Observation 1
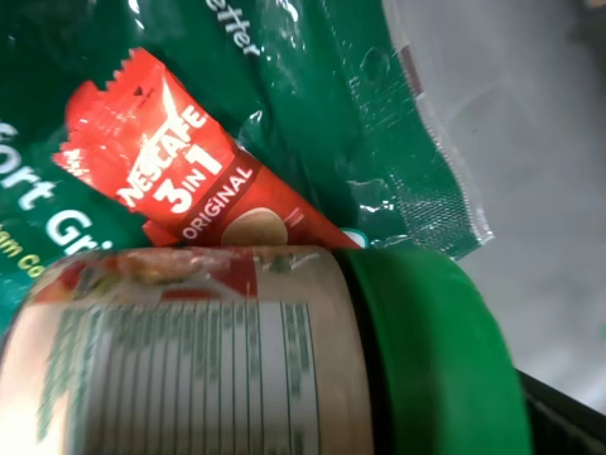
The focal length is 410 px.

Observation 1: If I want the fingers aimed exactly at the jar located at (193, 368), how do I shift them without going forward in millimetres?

Left 10 mm, then up 27 mm.

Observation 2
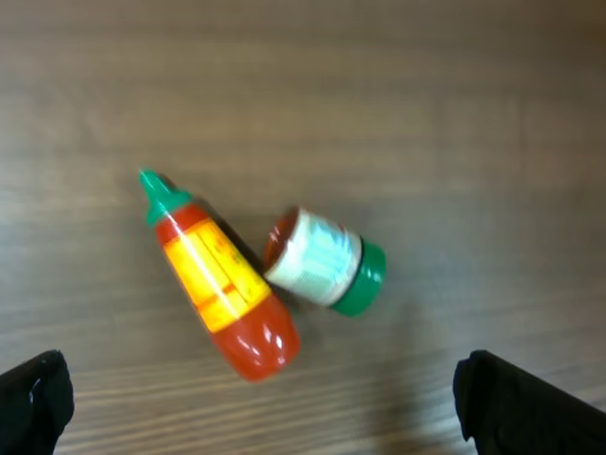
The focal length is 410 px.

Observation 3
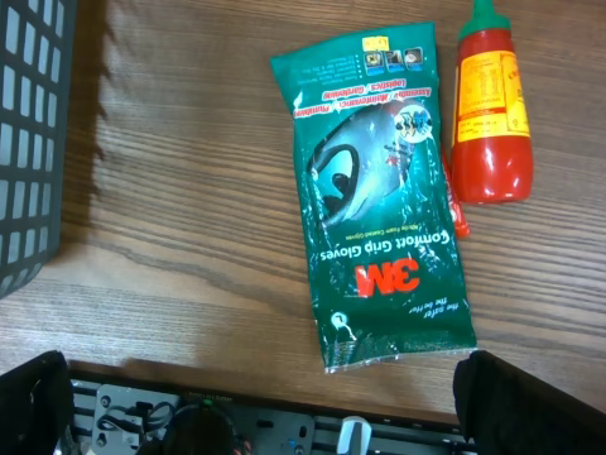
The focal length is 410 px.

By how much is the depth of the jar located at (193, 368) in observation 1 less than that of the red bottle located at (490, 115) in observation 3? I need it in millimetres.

263 mm.

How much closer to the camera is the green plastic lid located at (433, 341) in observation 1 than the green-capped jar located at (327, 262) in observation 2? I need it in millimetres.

242 mm.

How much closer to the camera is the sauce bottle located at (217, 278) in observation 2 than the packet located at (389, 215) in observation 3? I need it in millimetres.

62 mm.

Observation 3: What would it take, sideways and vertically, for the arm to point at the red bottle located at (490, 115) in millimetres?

Right 174 mm, then up 10 mm.

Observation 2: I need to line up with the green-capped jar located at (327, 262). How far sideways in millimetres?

Right 44 mm.

